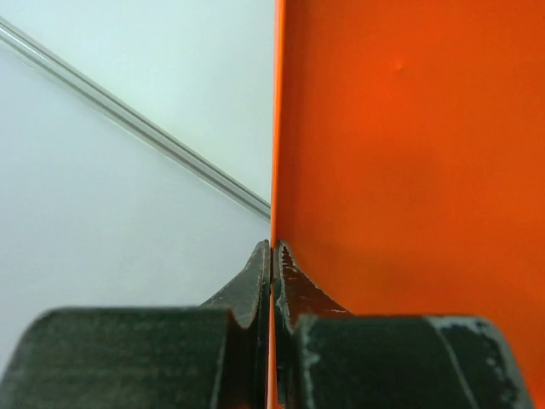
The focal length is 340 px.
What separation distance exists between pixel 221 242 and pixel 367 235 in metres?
0.512

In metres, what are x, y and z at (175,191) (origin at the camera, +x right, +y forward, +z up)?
(-0.194, 0.637, 0.028)

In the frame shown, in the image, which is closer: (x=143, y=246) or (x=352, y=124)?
(x=352, y=124)

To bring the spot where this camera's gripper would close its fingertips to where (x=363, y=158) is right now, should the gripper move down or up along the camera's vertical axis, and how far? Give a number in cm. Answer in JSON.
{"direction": "up", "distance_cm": 3.9}

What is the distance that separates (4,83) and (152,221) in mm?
297

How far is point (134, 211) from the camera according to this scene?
534mm

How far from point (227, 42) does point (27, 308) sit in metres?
0.489

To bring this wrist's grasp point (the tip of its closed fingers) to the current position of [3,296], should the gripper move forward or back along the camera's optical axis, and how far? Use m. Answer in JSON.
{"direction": "forward", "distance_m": 0.188}

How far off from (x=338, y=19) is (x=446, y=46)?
0.048 meters

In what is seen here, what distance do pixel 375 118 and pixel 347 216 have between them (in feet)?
0.148

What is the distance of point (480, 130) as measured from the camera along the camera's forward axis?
15.1 cm

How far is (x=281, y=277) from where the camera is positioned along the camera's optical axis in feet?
0.325

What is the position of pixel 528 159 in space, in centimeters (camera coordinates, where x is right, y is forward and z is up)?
(11.8, 15.5, 2.2)

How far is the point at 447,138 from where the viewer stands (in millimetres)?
150

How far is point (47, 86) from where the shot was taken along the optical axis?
554 millimetres

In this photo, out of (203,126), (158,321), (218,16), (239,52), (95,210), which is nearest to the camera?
(158,321)

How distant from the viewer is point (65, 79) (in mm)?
562

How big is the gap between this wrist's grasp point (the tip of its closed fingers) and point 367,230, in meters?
0.045

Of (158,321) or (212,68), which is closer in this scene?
(158,321)

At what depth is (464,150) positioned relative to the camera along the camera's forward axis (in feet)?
0.502

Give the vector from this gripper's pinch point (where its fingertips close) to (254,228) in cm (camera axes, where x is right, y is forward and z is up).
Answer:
(-5.1, 60.2, -3.3)

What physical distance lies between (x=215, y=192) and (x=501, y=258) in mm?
615

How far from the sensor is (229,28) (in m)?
0.564

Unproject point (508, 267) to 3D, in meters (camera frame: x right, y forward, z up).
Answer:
(0.118, 0.168, -0.031)

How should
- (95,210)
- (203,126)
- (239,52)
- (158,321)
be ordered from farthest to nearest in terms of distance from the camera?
1. (203,126)
2. (239,52)
3. (95,210)
4. (158,321)

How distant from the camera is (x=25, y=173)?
1.423ft

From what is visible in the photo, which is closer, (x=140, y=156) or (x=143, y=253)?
(x=143, y=253)
